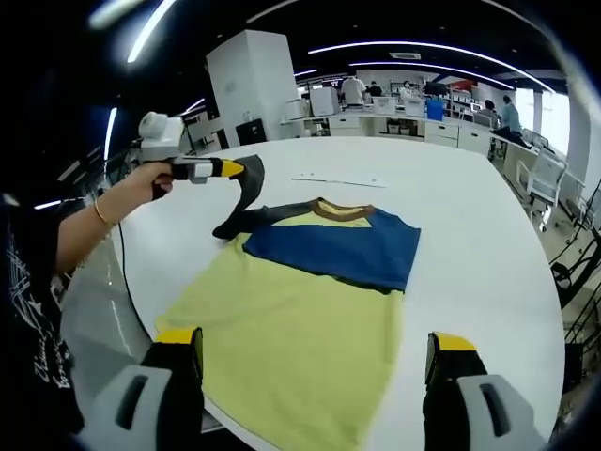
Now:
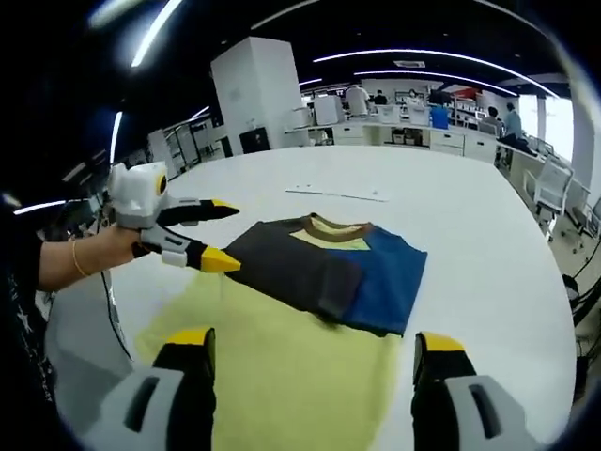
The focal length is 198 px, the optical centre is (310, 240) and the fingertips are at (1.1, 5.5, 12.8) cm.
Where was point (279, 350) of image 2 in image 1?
[298, 309]
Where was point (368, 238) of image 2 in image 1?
[370, 217]
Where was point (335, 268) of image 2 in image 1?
[342, 242]
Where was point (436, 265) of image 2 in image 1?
[431, 241]
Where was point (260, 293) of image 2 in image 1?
[277, 264]
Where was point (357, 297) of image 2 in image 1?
[362, 264]
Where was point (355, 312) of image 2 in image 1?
[362, 276]
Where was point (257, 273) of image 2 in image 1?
[273, 248]
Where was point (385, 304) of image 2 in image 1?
[387, 269]
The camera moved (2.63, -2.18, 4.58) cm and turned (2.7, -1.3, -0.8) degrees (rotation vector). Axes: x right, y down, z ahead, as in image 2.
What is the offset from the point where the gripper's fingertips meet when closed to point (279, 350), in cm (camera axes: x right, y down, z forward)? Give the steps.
Same point in image 1: (298, 309)
Lens distortion: too large to triangulate
Depth by eye ≈ 20.1 cm
Right of the camera ≈ -3.6 cm
Down from the camera ≈ 12.6 cm
Offset = (right, down, depth) − fingertips = (-3.6, 12.6, 20.1) − (1.1, 5.5, 12.8) = (-4.7, 7.1, 7.3) cm
Would the fingertips close on that exact spot? no
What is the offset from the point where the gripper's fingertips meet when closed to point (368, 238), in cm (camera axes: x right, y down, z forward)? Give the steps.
Same point in image 1: (370, 217)
Lens distortion: small
Without the rotation = (370, 217) rotated by (-2.7, 1.3, 0.8) degrees = (375, 227)
Disparity in y = 227 − 238 = -11 px
Pixels from centre = 227 − 240 = -13 px
Depth = (focal length × move down − pixels from centre × move ahead) ÷ disparity = (198 × (-2.18) − (-13) × 4.58) ÷ (-11) = (-431.64 − (-59.54)) ÷ (-11) = -372.1 ÷ (-11) = 33.8 cm
Right of the camera ≈ 10.2 cm
Down from the camera ≈ -0.5 cm
Offset = (right, down, depth) − fingertips = (10.2, -0.5, 33.8) − (1.1, 5.5, 12.8) = (9.1, -6.0, 21.0) cm
Would the fingertips close on that exact spot? no
